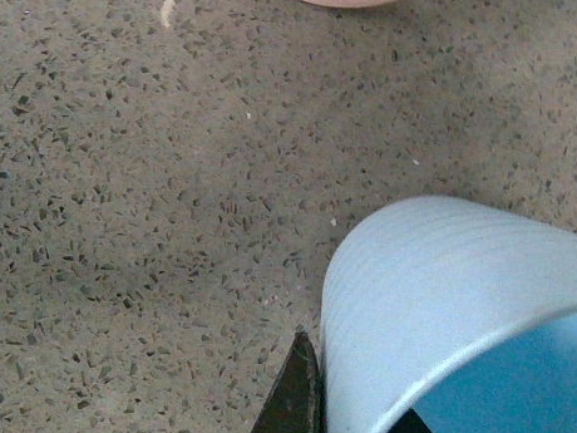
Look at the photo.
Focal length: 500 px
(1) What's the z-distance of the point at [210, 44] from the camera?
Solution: 139 mm or so.
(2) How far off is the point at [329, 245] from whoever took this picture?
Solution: Its depth is about 144 mm.
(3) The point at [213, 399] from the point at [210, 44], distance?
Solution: It's about 97 mm.
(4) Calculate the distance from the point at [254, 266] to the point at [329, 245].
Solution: I'd say 23 mm.
